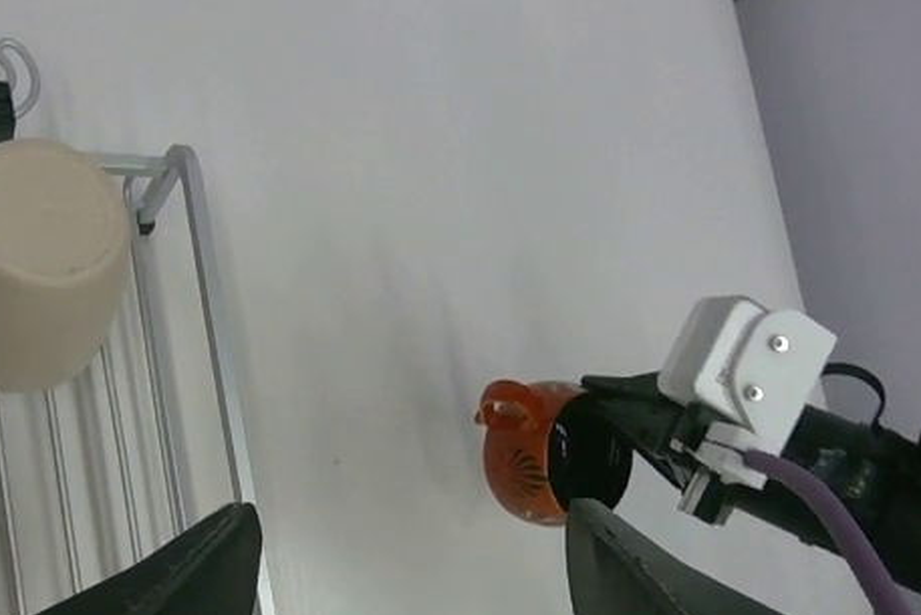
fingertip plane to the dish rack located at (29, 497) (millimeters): 130
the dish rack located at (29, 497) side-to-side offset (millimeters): left: 183
